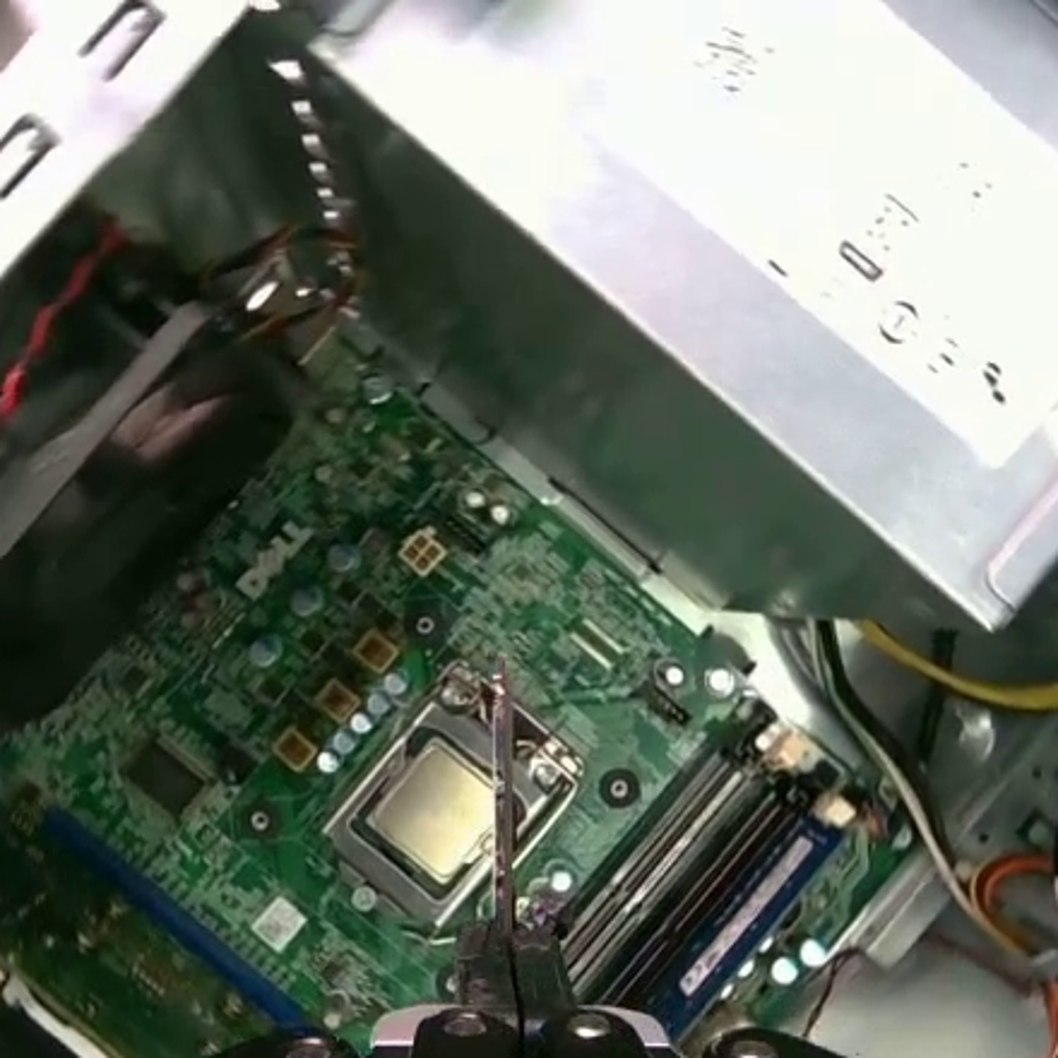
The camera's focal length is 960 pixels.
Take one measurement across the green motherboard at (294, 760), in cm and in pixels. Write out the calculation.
Physical size ≈ 18.1 cm
Endpoints: (34, 988), (566, 522)
Size in pixels = √((566 - 34)² + (988 - 522)²) = 707 px
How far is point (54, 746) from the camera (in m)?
0.278
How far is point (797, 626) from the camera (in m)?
0.291
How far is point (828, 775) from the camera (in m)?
0.264
